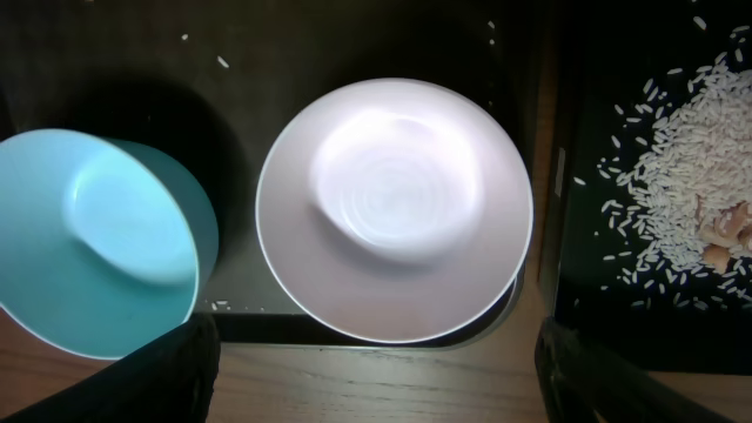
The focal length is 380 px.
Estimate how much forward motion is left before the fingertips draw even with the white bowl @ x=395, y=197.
Approx. 0.120 m.
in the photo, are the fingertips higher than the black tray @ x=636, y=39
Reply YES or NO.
NO.
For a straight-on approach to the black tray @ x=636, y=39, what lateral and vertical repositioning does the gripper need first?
0.123 m right, 0.070 m up.
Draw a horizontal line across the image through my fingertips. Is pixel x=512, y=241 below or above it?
Above.
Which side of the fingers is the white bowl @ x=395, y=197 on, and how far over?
0.012 m right.
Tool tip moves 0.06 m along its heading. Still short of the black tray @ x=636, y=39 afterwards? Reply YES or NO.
YES.
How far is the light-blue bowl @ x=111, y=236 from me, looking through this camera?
Approx. 0.229 m.
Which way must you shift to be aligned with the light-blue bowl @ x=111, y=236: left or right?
Left.
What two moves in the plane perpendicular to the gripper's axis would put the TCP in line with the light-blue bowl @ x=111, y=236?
0.160 m left, 0.039 m down.
